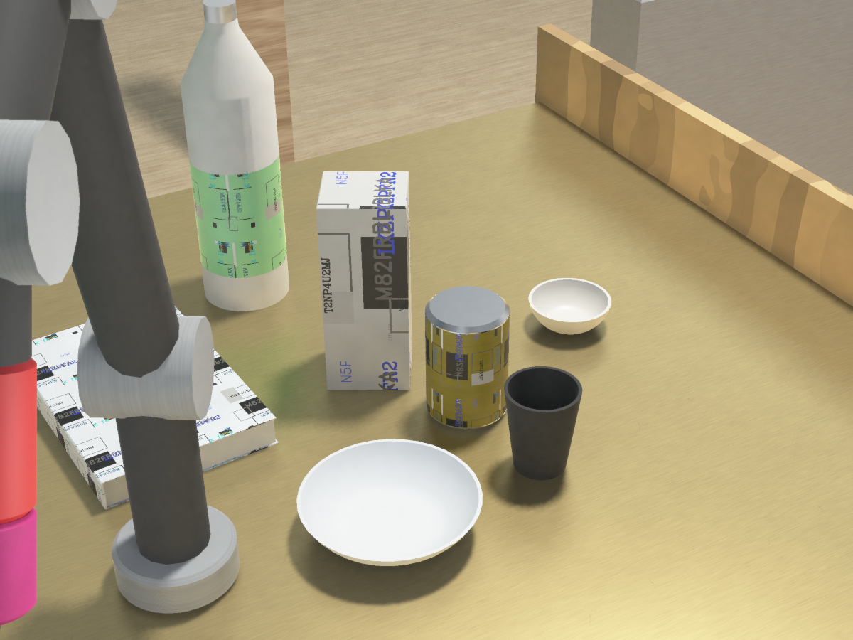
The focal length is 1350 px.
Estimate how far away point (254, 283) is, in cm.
136.1
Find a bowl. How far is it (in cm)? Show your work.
Pixel: (569, 304)
Opposite edges: (530, 306), (610, 306)
Size in pixels = 610 − 530 = 80 px
True size ≈ 7.9 cm
Distance = focal length × true size / size in pixels = 1350 × 7.9 / 80 = 133.3 cm
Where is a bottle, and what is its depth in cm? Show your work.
Pixel: (234, 166)
Opposite edges: (189, 158), (278, 151)
Size in pixels = √((278 − 189)² + (158 − 151)²) = 89 px
True size ≈ 8.6 cm
Distance = focal length × true size / size in pixels = 1350 × 8.6 / 89 = 130.4 cm
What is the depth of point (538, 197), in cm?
157.6
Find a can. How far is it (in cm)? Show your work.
Pixel: (466, 356)
Opposite edges: (467, 286), (467, 429)
Size in pixels = 429 − 286 = 143 px
True size ≈ 12.7 cm
Distance = focal length × true size / size in pixels = 1350 × 12.7 / 143 = 119.9 cm
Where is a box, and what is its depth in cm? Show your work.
Pixel: (365, 279)
Opposite edges: (362, 171), (366, 389)
Size in pixels = √((366 − 362)² + (389 − 171)²) = 218 px
True size ≈ 20.3 cm
Distance = focal length × true size / size in pixels = 1350 × 20.3 / 218 = 125.7 cm
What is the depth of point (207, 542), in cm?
103.3
